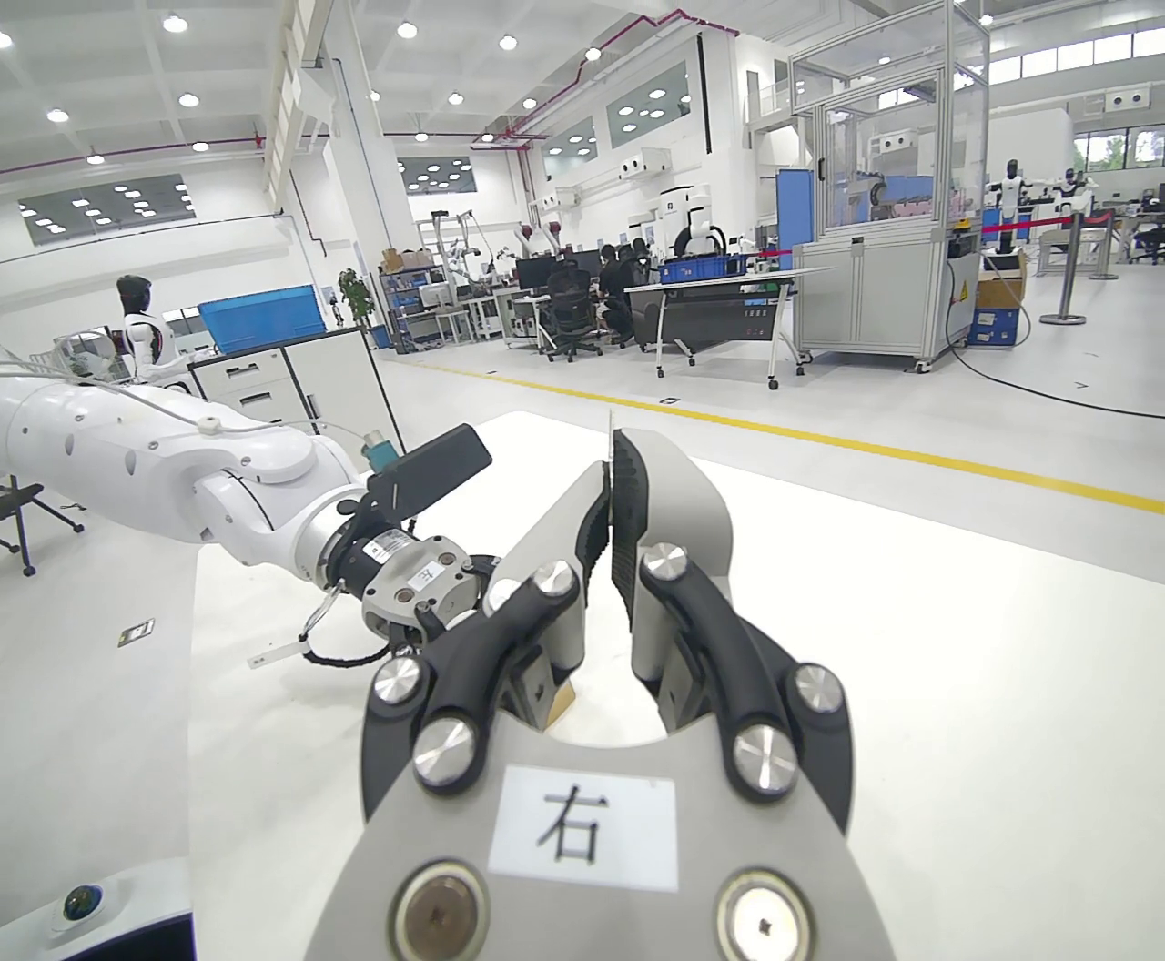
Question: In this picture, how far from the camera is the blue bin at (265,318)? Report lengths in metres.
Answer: 2.16 m.

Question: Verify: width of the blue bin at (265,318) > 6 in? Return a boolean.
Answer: True

